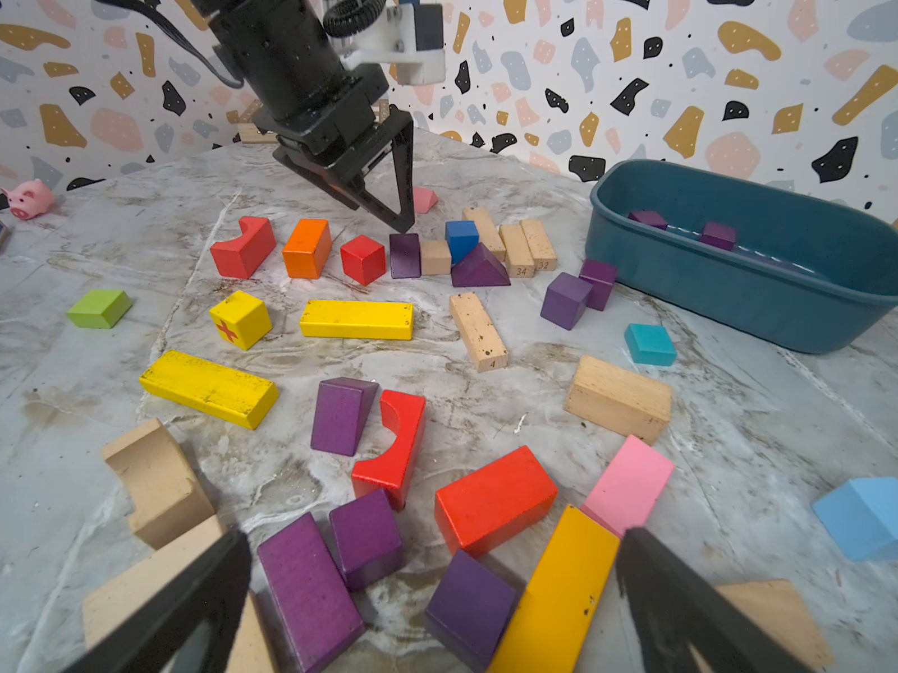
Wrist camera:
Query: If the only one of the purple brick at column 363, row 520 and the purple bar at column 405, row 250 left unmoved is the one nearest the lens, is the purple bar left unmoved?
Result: no
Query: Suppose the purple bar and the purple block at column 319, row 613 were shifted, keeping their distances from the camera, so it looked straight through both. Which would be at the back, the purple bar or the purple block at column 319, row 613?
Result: the purple bar
